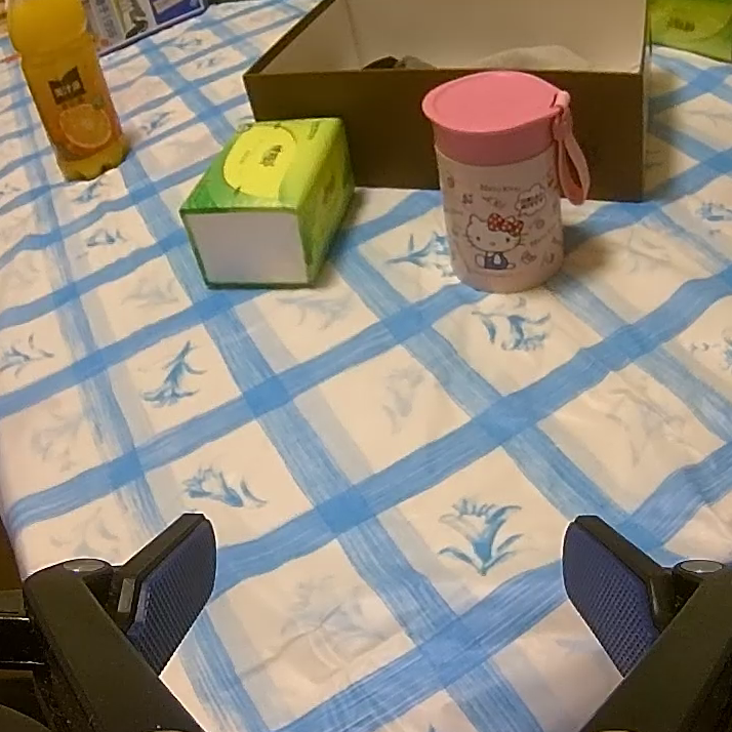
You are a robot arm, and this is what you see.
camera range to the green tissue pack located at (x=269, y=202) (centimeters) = 55
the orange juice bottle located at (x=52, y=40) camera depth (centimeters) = 72
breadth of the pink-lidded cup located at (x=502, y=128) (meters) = 0.10
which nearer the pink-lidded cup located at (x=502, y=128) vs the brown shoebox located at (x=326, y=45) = pink-lidded cup
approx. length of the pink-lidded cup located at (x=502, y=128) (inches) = 6
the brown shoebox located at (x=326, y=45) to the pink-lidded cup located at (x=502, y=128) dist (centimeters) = 38
